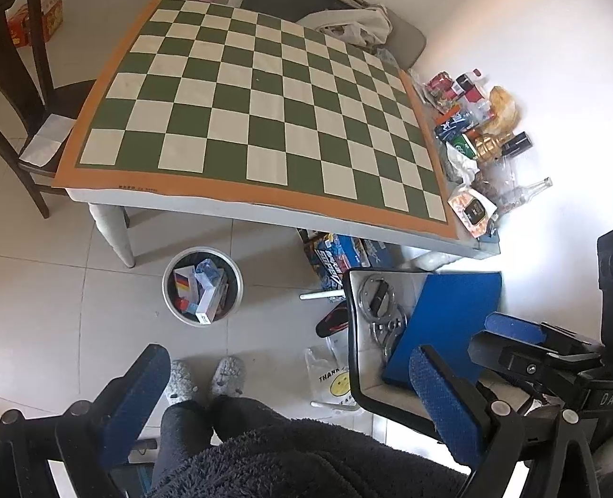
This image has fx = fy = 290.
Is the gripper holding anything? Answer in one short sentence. No, the gripper's jaws are open and not holding anything.
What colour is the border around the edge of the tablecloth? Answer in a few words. Orange-brown
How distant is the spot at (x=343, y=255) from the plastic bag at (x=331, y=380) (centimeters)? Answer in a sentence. The plastic bag at (x=331, y=380) and the spot at (x=343, y=255) are 52.0 centimeters apart.
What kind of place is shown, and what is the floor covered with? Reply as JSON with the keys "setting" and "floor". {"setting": "indoor room in a home", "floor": "light tiles"}
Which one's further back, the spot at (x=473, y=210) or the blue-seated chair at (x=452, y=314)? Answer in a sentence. Checking the spot at (x=473, y=210) against the blue-seated chair at (x=452, y=314), the farther from the camera turns out to be the blue-seated chair.
